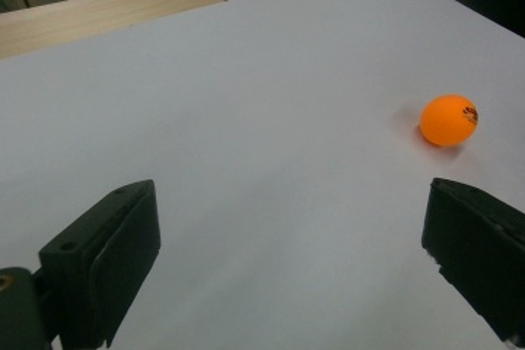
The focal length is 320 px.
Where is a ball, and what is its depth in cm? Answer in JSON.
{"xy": [449, 121], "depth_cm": 23.3}
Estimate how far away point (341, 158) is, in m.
0.24
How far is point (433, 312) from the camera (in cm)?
18.2
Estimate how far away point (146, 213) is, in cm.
8.2
